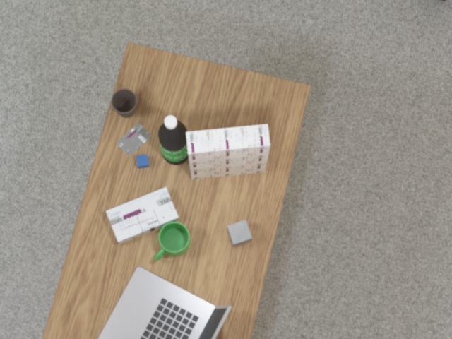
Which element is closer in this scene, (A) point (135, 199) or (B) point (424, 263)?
(A) point (135, 199)

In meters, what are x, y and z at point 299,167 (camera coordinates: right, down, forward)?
(0.259, -0.006, 3.410)

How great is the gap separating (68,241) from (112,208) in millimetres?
792

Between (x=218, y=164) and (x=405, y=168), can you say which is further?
(x=405, y=168)

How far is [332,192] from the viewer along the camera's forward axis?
11.123 ft

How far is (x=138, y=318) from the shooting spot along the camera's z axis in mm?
2566

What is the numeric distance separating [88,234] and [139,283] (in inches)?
7.66

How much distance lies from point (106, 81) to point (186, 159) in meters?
0.917

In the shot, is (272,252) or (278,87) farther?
(272,252)

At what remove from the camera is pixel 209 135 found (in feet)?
7.864

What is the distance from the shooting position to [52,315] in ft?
8.462

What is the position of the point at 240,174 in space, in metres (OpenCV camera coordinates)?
(0.040, 0.013, 2.662)

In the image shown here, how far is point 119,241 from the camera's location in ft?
8.481

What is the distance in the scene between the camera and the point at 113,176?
8.750 ft

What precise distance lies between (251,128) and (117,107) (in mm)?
471

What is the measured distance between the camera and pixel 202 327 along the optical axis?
8.404 feet

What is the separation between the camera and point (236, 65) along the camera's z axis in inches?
137.69
